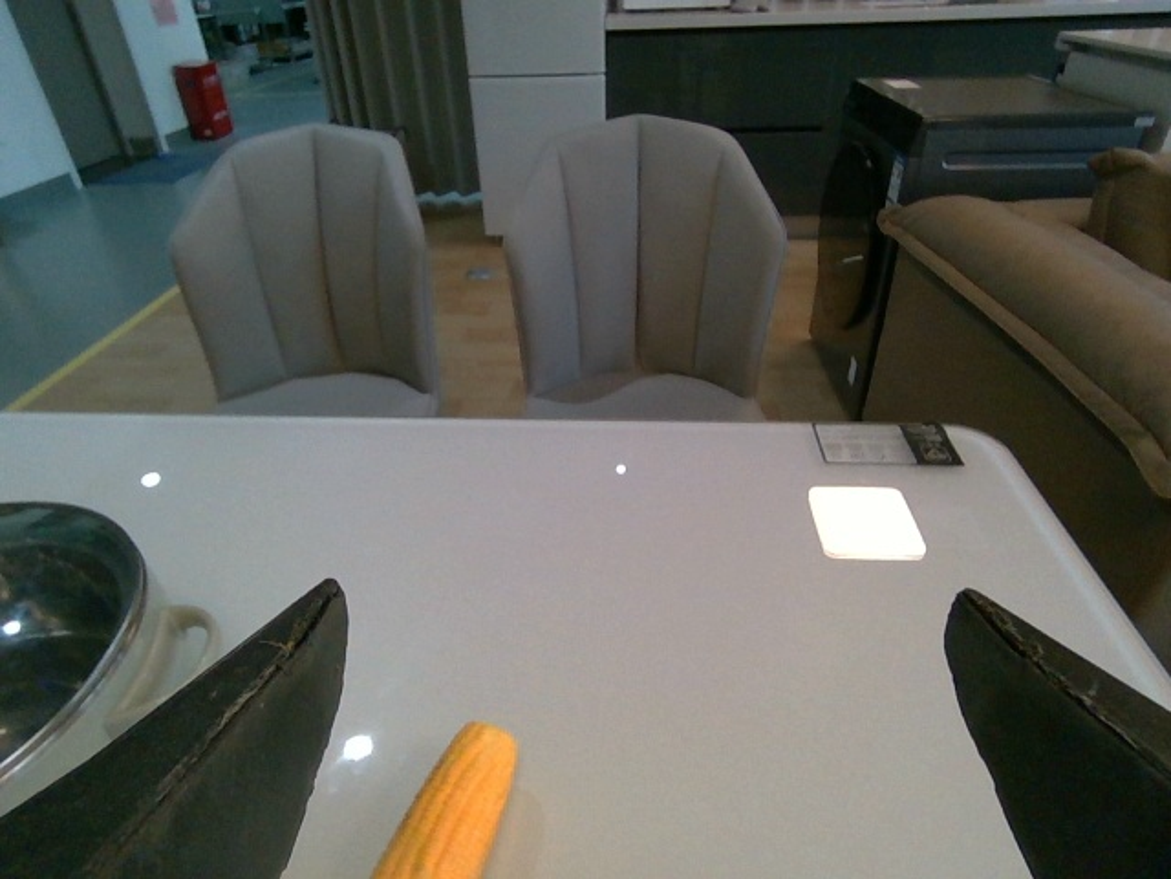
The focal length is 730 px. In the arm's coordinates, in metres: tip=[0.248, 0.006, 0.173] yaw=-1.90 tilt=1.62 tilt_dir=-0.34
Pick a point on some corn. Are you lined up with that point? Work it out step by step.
Corn: pixel (451, 804)
Where the gripper would land if lowered vertically: below the picture
Gap right in the picture ≈ -0.085 m
Gap up in the picture ≈ 0.166 m
Picture right, in the arm's axes = (cos(yaw), sin(yaw)) = (cos(-1.90), sin(-1.90)) = (-0.323, -0.946)
Picture up, in the arm's axes = (-sin(yaw), cos(yaw)) = (0.946, -0.323)
Move = gap right · picture right + gap up · picture up = -0.085 · (-0.323, -0.946) + 0.166 · (0.946, -0.323) = (0.184, 0.027) m
Target = tip + move = (0.248, 0.006) + (0.184, 0.027) = (0.432, 0.033) m
Distance to move = √(0.184² + 0.027²) = 0.186 m
Lined up (within 0.02 m)? 0.186 ≥ 0.02, so no
